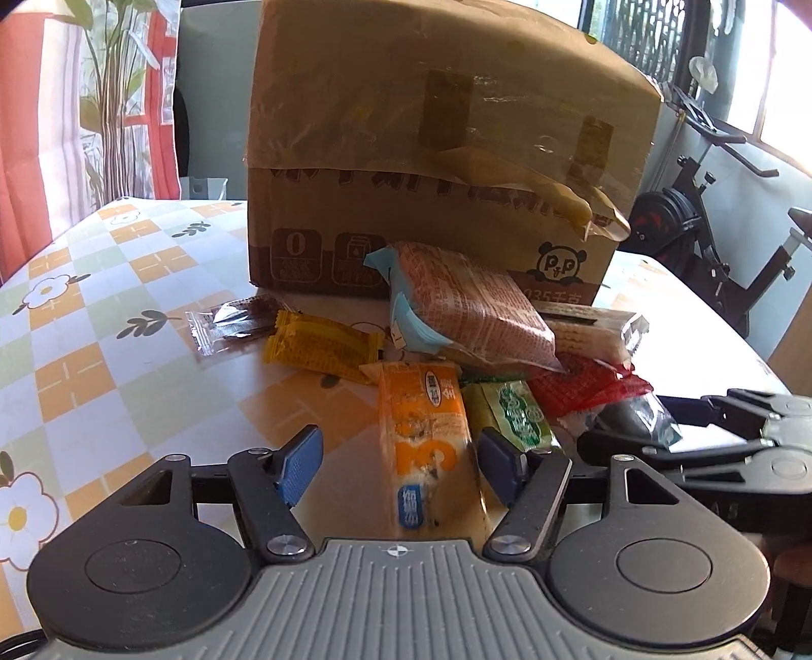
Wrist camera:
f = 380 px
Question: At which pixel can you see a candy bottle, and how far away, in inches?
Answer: I can't see the candy bottle here.

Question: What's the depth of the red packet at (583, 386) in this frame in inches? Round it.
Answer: around 8 in

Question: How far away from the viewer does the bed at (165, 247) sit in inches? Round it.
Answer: The camera can't see the bed from here.

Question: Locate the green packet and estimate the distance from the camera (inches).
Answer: (512, 413), 8 in

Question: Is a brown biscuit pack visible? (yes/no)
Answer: yes

